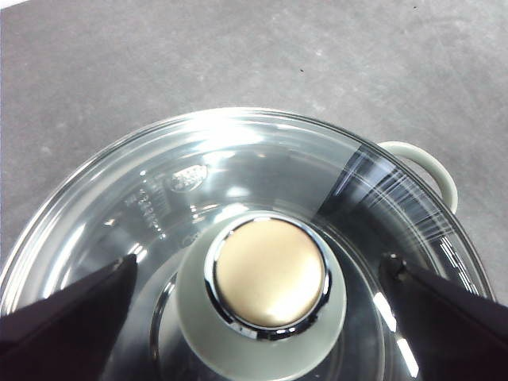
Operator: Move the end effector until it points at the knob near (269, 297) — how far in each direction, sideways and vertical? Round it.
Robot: Relative to where the gripper currently aims, the knob near (269, 297) lies 0.00 m to the right and 0.01 m down.
